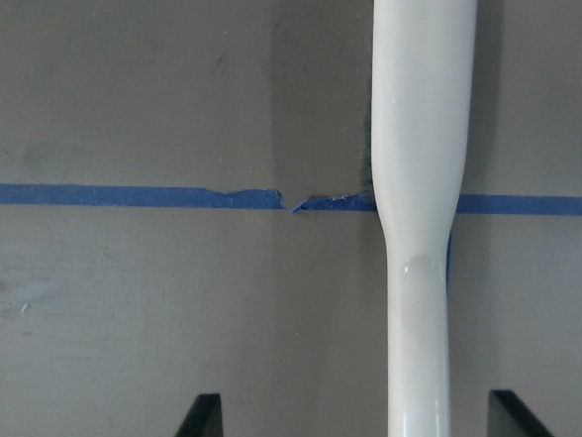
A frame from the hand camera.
Which way should I jog the tool to line it up with the brush, left or right? I'm going with right.
Suppose you drive the end effector forward by 54 mm. Would you still come up short of the brush? no
